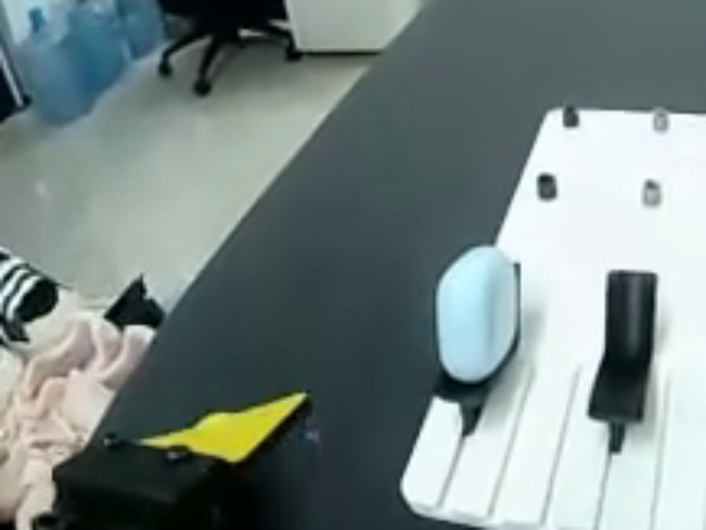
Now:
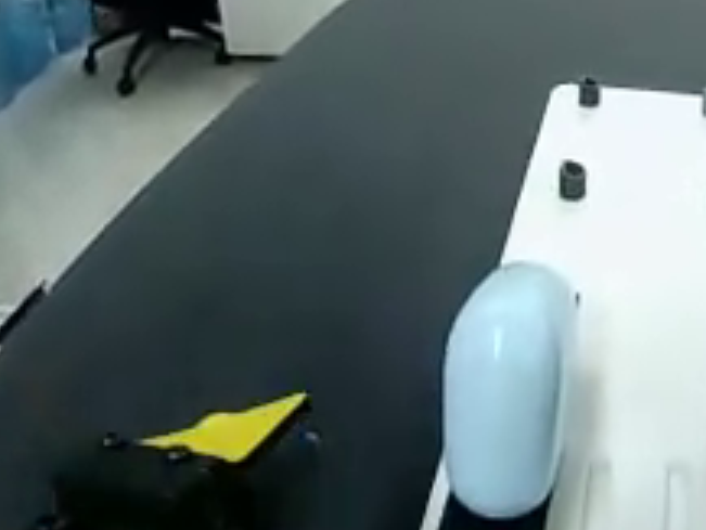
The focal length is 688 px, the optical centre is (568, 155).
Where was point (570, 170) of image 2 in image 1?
[545, 180]
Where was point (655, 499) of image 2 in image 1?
[563, 387]
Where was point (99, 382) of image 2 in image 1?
[240, 332]
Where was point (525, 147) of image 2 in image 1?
[521, 160]
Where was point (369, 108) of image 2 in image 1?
[414, 134]
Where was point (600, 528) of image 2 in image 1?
[532, 398]
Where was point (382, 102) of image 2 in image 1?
[424, 128]
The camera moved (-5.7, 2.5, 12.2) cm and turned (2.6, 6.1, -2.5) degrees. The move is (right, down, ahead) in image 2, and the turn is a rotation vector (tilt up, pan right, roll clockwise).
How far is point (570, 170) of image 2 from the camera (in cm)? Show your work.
In image 1: (545, 180)
Lens distortion: small
Corrected for the turn = (545, 180) rotated by (-2.6, -6.1, 2.5) degrees = (469, 209)
Disparity in x = 469 - 570 = -101 px
Pixels from centre = 469 - 568 = -99 px
Depth = (focal length * move right - pixels from centre * move ahead) / disparity = (688 * (-5.7) - (-99) * 12.2) / (-101) = (-3921.6 - (-1207.8)) / (-101) = -2713.8 / (-101) = 26.9 cm
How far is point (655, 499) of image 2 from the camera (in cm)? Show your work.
In image 1: (563, 387)
Lens distortion: too large to triangulate
Depth ≈ 15.3 cm
